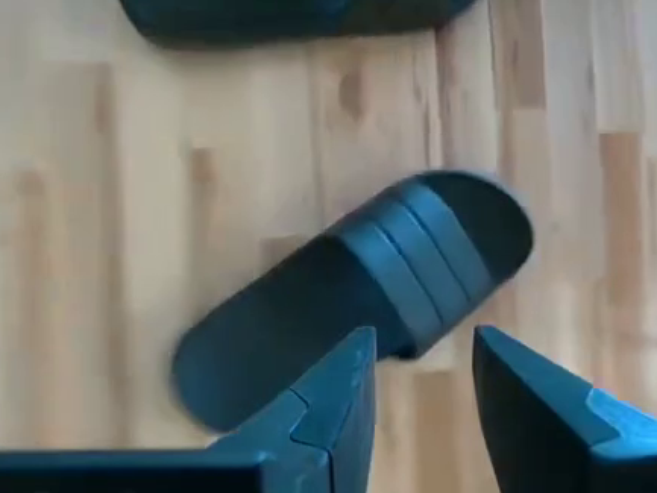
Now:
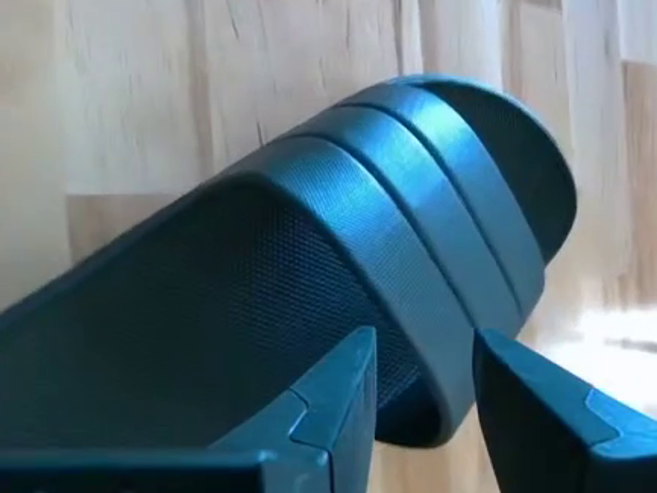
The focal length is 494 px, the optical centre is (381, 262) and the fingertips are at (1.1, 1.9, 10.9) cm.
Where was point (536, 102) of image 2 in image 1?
[522, 172]
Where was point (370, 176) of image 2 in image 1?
[386, 234]
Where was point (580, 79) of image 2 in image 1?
[561, 151]
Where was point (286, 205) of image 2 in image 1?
[347, 253]
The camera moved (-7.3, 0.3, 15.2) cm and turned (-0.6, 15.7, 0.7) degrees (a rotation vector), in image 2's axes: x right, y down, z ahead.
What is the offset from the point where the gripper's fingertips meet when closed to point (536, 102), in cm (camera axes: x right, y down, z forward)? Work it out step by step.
Match in image 1: (522, 172)
Lens distortion: small
Without the rotation = (522, 172) rotated by (0.6, -15.7, -0.7) degrees = (382, 169)
Parallax in x = 382 − 536 = -154 px
Pixels from centre = 382 − 381 = 1 px
Depth = (focal length × move right − pixels from centre × move ahead) / parallax = (494 × (-7.3) − 1 × 15.2) / (-154) = (-3606.2 − 15.2) / (-154) = -3621.4 / (-154) = 23.5 cm
Right of the camera = (x − centre x) × depth / focal length = (536 − 381) × 23.5 / 494 = 7.4 cm
Down from the camera = (y − centre y) × depth / focal length = (102 − 262) × 23.5 / 494 = -7.6 cm
From the fingertips = (right, down, depth) − fingertips = (7.4, -7.6, 23.5) − (1.1, 1.9, 10.9) = (6.3, -9.5, 12.6) cm
Would closing now pinch that exact spot? no
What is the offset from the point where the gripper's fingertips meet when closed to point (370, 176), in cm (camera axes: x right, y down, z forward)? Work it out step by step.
Match in image 1: (386, 234)
Lens distortion: small
Without the rotation = (386, 234) rotated by (0.6, -15.7, -0.7) degrees = (247, 228)
Parallax in x = 247 − 370 = -123 px
Pixels from centre = 247 − 381 = -134 px
Depth = (focal length × move right − pixels from centre × move ahead) / parallax = (494 × (-7.3) − (-134) × 15.2) / (-123) = (-3606.2 − (-2036.8)) / (-123) = -1569.4 / (-123) = 12.8 cm
Right of the camera = (x − centre x) × depth / focal length = (370 − 381) × 12.8 / 494 = -0.3 cm
Down from the camera = (y − centre y) × depth / focal length = (176 − 262) × 12.8 / 494 = -2.2 cm
From the fingertips = (right, down, depth) − fingertips = (-0.3, -2.2, 12.8) − (1.1, 1.9, 10.9) = (-1.4, -4.1, 1.9) cm
Would closing now pinch that exact spot? no
